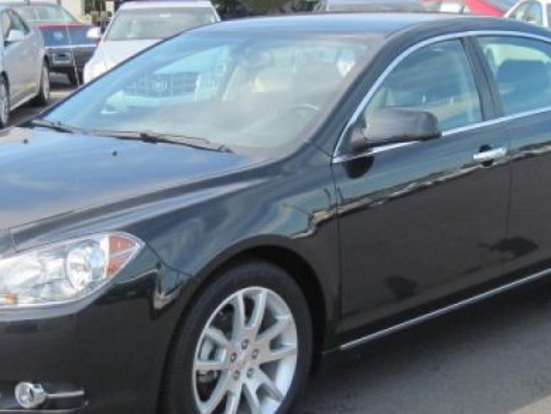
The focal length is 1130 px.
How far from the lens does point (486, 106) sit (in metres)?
5.51

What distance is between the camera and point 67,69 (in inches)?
805

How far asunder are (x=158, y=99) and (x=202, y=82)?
222 mm

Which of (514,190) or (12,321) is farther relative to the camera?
(514,190)

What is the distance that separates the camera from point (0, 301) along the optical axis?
12.5 ft

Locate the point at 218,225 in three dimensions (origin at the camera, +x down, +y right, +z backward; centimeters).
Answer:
(7, -21, -413)

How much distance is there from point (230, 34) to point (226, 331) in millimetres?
1960

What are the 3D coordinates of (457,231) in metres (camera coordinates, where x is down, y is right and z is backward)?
(0.11, 0.82, -5.18)

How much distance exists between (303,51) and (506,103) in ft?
3.56

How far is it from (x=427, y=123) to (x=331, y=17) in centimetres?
127

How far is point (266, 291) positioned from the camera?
4.30m

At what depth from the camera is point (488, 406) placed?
15.9 ft

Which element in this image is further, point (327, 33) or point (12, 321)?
point (327, 33)

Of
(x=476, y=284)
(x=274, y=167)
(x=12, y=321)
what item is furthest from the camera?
(x=476, y=284)

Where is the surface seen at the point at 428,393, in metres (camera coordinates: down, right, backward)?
(0.82, 0.67, -4.97)

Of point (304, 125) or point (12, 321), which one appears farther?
point (304, 125)

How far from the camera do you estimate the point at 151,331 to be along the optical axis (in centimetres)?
390

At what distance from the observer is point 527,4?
16.9m

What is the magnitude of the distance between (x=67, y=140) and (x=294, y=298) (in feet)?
4.44

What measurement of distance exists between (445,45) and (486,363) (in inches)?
59.6

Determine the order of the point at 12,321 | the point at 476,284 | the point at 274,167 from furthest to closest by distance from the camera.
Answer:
1. the point at 476,284
2. the point at 274,167
3. the point at 12,321

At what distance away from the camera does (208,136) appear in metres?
4.88

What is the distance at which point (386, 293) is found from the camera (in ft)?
15.9
